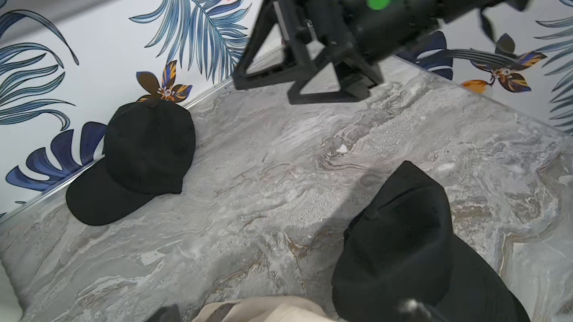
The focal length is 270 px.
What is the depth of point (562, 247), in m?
0.379
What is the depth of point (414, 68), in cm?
63.2
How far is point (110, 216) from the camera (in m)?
0.448
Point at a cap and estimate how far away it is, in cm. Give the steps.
Location: (142, 167)
Edges: (104, 146), (178, 193)
Size in the image = sqrt((178 - 104)**2 + (193 - 146)**2) = 88 px
Real size ~ 14.4 cm
Depth = focal length * real size / size in the image = 270 * 14.4 / 88 = 44.2 cm
